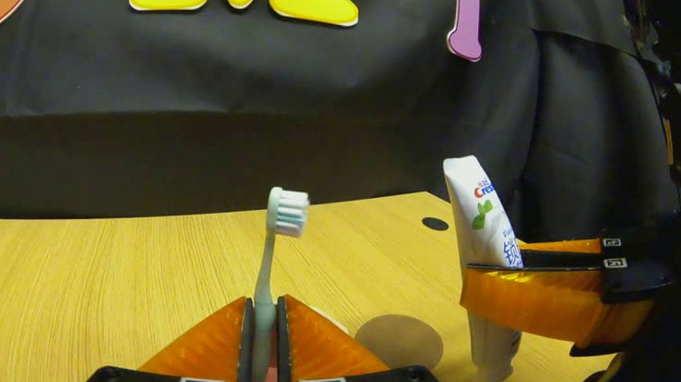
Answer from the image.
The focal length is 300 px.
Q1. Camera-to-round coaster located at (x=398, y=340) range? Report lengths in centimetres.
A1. 26.1cm.

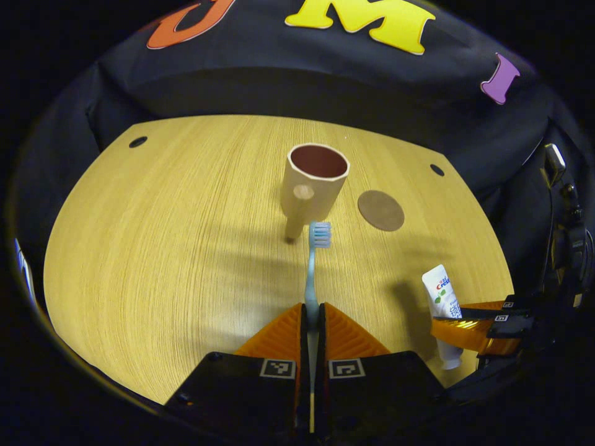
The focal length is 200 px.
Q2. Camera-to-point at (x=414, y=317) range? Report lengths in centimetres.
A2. 23.2cm.

